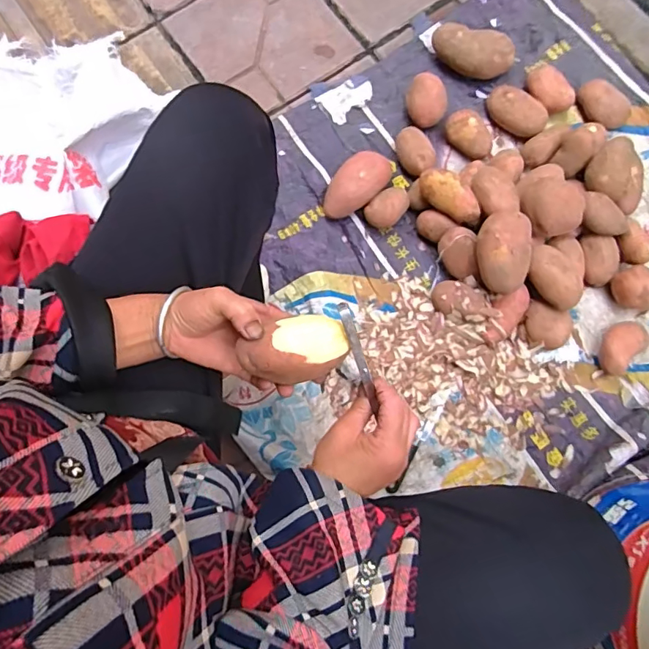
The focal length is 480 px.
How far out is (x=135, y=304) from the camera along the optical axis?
430 millimetres

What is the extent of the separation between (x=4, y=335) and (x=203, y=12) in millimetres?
850

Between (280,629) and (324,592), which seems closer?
(280,629)

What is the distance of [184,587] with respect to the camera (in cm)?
26.0

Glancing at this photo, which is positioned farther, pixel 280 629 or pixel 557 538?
pixel 557 538

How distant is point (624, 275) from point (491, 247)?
246 mm

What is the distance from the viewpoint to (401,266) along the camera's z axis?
85.2 centimetres

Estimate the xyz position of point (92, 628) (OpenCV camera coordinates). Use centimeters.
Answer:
(-9.4, 12.3, 19.3)

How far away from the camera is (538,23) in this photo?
36.08 inches

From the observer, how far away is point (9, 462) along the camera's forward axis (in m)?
0.222

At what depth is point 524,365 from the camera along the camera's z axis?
0.797 metres

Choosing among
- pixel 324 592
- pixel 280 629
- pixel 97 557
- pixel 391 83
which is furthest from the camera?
pixel 391 83

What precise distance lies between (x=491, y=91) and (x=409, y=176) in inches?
8.46

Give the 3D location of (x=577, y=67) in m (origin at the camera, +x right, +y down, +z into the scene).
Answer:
(0.492, -0.499, 0.930)

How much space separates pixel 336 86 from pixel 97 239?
25.26 inches

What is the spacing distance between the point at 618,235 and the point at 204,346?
28.58 inches

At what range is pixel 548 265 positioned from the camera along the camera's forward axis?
2.441 ft

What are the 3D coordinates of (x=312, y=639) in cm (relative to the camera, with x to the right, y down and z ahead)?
(-0.8, 21.7, 33.1)

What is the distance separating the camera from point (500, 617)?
15.74 inches

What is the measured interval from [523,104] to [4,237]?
889 millimetres

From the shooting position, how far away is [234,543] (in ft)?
1.342

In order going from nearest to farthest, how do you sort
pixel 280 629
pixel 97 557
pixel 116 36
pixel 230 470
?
pixel 97 557
pixel 280 629
pixel 230 470
pixel 116 36

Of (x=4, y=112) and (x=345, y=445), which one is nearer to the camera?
(x=345, y=445)
